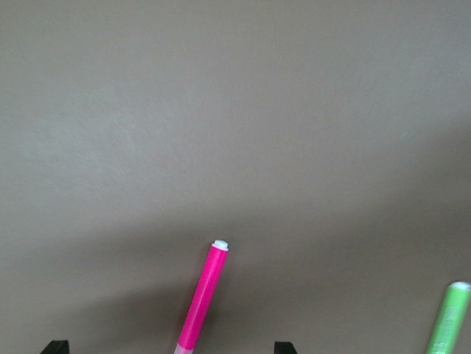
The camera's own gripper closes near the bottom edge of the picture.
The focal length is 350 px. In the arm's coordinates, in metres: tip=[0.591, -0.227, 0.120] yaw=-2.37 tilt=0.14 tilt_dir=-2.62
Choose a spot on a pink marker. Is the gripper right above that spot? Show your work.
Pink marker: pixel (218, 250)
Where the gripper would land: (162, 273)
Gap right in the image ≈ 0.047 m
Gap up in the image ≈ 0.021 m
Image right, in the arm's axes = (cos(yaw), sin(yaw)) = (cos(-2.37), sin(-2.37)) = (-0.717, -0.697)
Image up, in the arm's axes = (-sin(yaw), cos(yaw)) = (0.697, -0.717)
Move = gap right × image right + gap up × image up = 0.047 × (-0.717, -0.697) + 0.021 × (0.697, -0.717) = (-0.019, -0.048) m
Goal = tip + move = (0.591, -0.227) + (-0.019, -0.048) = (0.572, -0.275) m
Length of the move = √((-0.019)² + (-0.048)²) = 0.052 m
Lined up (within 0.02 m)? 0.052 ≥ 0.02, so no
